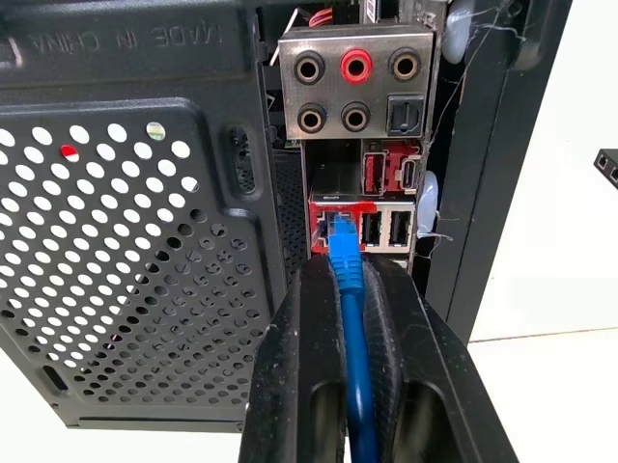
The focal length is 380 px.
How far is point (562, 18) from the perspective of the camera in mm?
80

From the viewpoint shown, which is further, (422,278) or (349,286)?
(422,278)

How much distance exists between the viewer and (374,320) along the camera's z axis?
0.071m

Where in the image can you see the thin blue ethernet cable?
[346,256]

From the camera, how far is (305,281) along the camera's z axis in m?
0.078

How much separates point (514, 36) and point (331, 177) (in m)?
0.061

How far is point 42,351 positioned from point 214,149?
125 mm

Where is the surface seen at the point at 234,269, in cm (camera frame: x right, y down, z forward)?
(-2.4, 1.3, 12.9)

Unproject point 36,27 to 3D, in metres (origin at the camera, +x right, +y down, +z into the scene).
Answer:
(-0.062, -0.048, 0.087)

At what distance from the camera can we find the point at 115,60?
9.1 centimetres

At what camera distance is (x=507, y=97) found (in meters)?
0.093

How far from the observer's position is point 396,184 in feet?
0.370

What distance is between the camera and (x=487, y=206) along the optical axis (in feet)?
0.373

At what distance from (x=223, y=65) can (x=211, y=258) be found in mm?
61

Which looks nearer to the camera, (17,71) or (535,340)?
(17,71)

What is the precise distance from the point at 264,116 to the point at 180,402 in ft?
0.476

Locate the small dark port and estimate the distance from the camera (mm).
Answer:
[325, 225], 121 mm

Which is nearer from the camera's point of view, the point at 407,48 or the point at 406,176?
the point at 407,48

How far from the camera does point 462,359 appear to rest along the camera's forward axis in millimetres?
63
